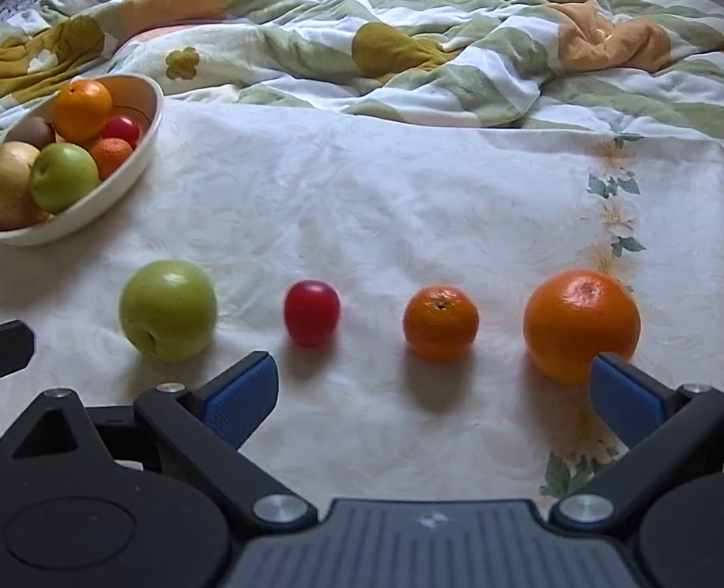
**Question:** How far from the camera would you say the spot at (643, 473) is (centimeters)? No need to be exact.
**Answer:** Roughly 6 centimeters.

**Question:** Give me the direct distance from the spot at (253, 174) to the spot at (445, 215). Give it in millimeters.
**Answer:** ~136 millimeters

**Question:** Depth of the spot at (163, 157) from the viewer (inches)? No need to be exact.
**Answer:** Somewhere near 15 inches.

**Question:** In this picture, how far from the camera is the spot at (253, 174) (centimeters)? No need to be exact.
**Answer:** Looks like 35 centimeters.

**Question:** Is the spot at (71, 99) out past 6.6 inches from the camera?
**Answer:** Yes.

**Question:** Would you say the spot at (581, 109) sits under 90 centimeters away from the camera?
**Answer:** Yes.

